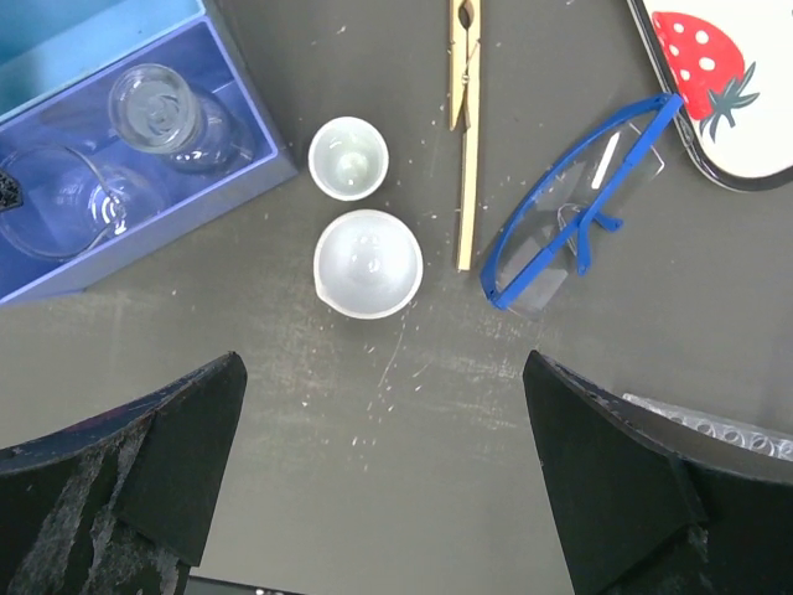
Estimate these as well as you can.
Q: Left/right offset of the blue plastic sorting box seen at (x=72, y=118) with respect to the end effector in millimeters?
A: 166 mm to the left
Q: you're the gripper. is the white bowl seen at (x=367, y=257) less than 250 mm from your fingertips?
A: Yes
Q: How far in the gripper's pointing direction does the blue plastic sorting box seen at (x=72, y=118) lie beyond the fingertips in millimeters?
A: 156 mm
